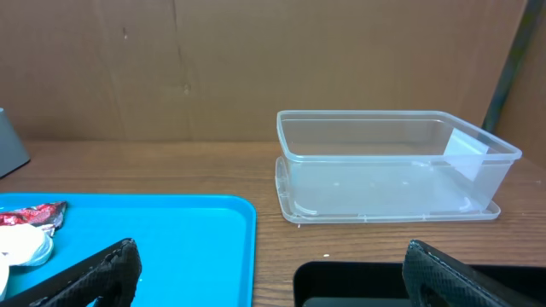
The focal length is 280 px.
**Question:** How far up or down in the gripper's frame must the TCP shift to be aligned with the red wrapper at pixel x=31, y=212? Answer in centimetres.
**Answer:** 15.3 down

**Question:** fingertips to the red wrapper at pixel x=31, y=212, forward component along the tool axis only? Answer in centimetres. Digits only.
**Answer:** 22.4

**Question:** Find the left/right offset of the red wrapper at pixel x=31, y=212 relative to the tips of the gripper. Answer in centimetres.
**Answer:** 32.0 left

